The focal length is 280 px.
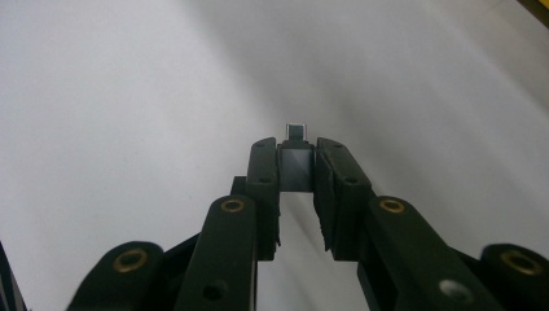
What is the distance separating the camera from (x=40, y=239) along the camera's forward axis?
13.6cm

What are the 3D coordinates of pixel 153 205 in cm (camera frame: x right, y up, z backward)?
(-5.9, -2.5, -13.7)

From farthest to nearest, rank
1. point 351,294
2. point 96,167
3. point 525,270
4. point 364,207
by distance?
point 96,167 → point 351,294 → point 364,207 → point 525,270

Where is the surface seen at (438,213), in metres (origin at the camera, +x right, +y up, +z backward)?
(0.075, -0.027, -0.128)

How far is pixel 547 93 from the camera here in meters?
0.14

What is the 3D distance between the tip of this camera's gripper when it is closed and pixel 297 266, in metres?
0.05

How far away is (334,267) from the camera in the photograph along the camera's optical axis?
126 millimetres

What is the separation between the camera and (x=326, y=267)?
0.13 m

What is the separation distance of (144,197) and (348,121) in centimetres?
10.9

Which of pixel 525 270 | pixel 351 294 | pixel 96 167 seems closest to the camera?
pixel 525 270

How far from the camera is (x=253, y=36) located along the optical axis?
158 mm

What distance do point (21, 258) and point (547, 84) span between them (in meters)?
0.27

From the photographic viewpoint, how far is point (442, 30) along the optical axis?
151 mm

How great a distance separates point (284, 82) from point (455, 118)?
0.09m

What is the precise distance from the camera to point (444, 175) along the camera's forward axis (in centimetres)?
13.2

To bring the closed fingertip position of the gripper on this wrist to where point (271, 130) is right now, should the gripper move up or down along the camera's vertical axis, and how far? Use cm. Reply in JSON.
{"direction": "up", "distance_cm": 1.9}

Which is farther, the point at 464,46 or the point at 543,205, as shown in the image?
the point at 464,46

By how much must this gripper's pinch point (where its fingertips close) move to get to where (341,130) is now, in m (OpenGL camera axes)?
(0.025, 0.019, -0.029)

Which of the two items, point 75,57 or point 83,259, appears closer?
point 83,259

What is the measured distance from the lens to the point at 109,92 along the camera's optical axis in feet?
0.51

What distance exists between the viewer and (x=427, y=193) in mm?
131

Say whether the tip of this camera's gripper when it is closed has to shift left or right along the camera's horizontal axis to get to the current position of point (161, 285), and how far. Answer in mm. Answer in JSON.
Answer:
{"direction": "left", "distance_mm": 32}

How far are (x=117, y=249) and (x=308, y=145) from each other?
6.5cm

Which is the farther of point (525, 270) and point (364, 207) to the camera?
point (364, 207)

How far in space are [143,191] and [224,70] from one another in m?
0.08

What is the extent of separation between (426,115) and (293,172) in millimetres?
85

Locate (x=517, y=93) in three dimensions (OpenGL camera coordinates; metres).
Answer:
(0.122, 0.031, -0.140)
